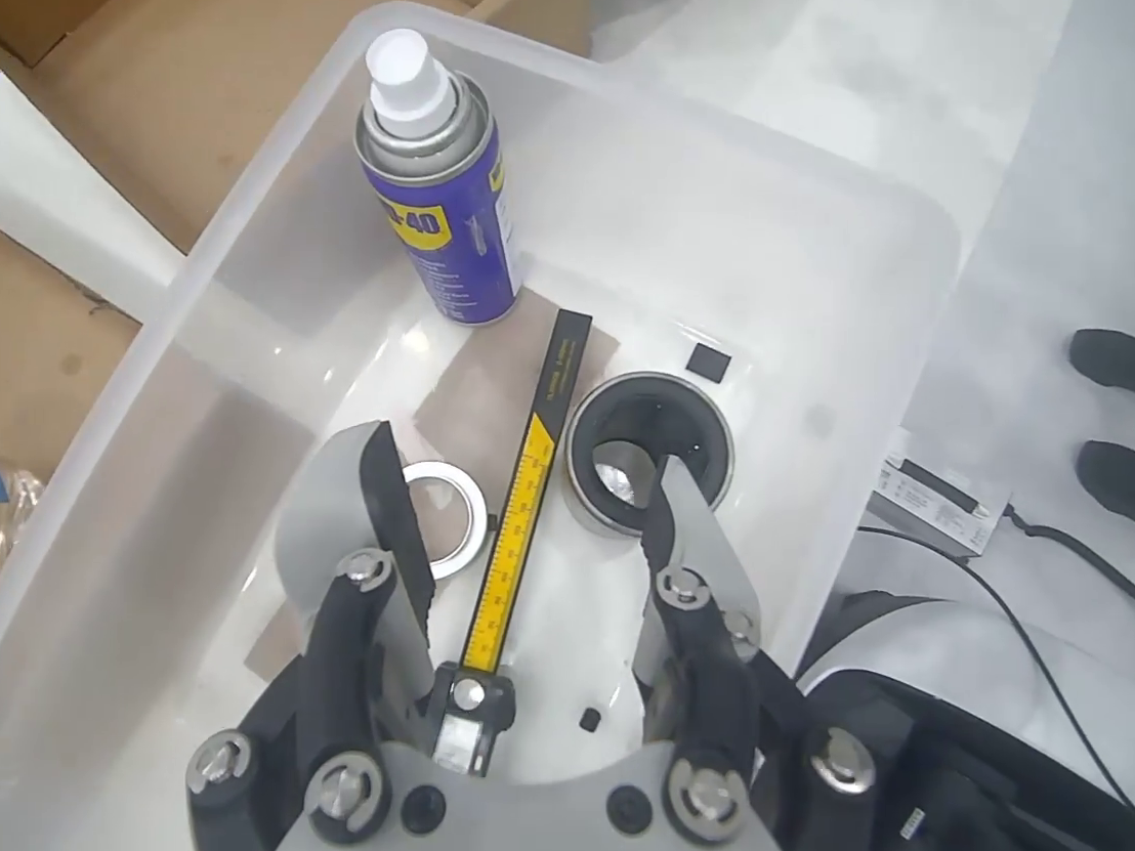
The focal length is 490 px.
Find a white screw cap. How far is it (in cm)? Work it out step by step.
Pixel: (415, 97)
Edge pixels: (371, 99), (443, 67)
Size in pixels = √((443 − 371)² + (99 − 67)²) = 79 px
Real size ≈ 2.1 cm
Distance from the camera = focal length × real size / size in pixels = 490 × 2.1 / 79 = 13.0 cm
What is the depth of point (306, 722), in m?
0.07
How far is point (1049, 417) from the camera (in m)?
0.85
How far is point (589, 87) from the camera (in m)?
0.14
